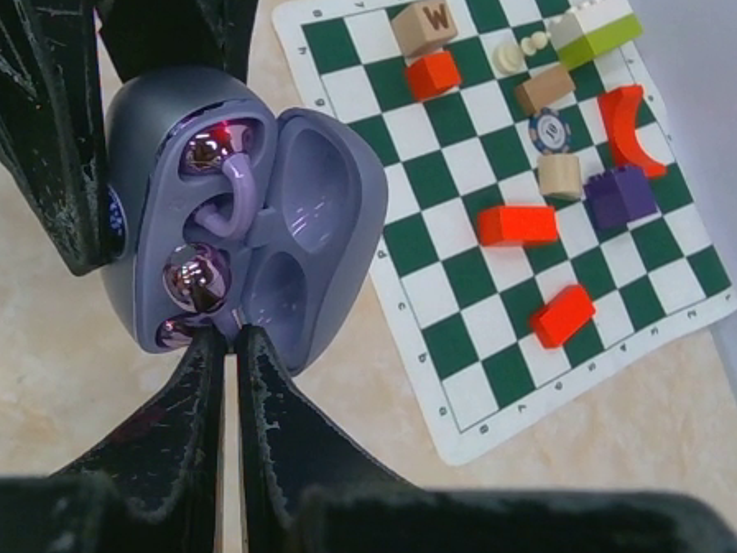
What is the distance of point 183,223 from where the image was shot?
0.13m

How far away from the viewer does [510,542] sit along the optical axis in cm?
3.4

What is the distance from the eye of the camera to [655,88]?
2.127 feet

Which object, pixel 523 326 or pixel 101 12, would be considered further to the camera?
pixel 523 326

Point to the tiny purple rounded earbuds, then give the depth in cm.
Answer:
[194, 275], 13.2 cm

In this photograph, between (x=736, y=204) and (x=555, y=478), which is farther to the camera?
(x=736, y=204)

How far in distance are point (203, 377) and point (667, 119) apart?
62.5 centimetres

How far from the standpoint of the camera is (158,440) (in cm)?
8.4

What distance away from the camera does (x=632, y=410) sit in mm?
586

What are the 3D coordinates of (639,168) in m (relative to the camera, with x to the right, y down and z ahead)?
(0.204, -0.084, 0.580)

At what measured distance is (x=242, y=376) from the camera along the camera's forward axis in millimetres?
115

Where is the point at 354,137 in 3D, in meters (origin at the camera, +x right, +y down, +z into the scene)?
(-0.003, -0.025, 0.129)

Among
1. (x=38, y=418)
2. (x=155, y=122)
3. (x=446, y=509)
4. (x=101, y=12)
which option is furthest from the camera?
(x=38, y=418)

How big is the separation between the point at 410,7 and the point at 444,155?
10.7 cm

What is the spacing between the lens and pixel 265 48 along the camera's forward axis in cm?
46.5

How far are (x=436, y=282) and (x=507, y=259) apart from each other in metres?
0.07

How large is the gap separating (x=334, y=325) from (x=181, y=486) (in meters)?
0.08

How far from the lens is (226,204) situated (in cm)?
12.8
